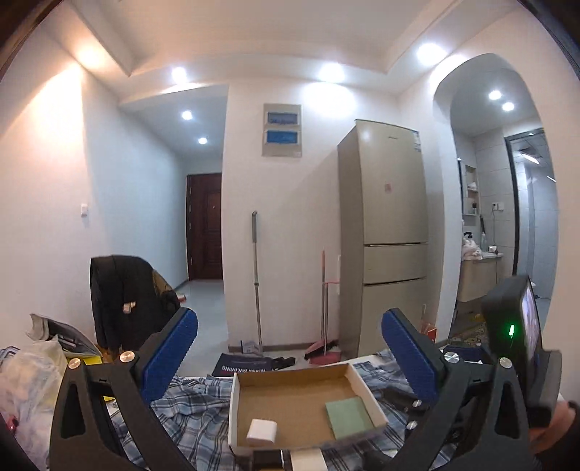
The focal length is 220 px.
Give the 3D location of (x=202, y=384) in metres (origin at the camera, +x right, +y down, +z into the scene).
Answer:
(-0.180, 0.288, 0.369)

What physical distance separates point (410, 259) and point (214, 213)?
12.106 feet

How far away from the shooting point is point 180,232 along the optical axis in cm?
386.0

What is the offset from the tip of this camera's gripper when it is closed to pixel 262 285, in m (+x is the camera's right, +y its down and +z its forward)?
(-0.208, 0.285, 1.583)

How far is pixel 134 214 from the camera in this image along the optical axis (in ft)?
7.22

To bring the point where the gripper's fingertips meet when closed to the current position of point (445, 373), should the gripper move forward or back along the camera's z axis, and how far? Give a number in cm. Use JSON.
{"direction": "back", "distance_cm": 7.6}

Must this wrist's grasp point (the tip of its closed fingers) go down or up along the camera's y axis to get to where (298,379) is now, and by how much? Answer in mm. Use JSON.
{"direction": "down", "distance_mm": 242}

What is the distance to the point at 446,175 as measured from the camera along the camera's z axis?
140.2 cm

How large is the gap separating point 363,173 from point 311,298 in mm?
1033

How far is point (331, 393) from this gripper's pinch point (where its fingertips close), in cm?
35.9

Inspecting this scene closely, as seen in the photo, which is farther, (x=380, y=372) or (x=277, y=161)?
(x=277, y=161)

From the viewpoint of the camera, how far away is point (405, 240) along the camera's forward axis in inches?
51.78

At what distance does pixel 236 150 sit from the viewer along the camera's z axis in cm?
164.4

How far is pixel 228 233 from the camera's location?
5.496 feet

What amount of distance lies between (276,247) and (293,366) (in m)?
0.94

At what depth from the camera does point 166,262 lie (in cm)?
318.1

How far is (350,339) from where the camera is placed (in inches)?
59.28

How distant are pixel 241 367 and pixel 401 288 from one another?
129.7cm

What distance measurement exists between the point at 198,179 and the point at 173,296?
3.41 m

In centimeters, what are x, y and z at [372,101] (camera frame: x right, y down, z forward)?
(80.8, -139.4, 174.1)

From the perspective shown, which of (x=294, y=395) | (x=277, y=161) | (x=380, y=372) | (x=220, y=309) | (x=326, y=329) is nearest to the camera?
(x=294, y=395)

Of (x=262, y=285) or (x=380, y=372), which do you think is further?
(x=262, y=285)

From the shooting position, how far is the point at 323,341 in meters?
1.57

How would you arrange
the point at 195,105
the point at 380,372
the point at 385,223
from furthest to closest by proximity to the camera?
the point at 195,105, the point at 385,223, the point at 380,372

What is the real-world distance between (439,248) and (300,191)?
1.22 metres

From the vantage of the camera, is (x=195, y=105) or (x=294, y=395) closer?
(x=294, y=395)

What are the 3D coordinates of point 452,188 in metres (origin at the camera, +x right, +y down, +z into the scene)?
(1.321, -0.453, 1.417)
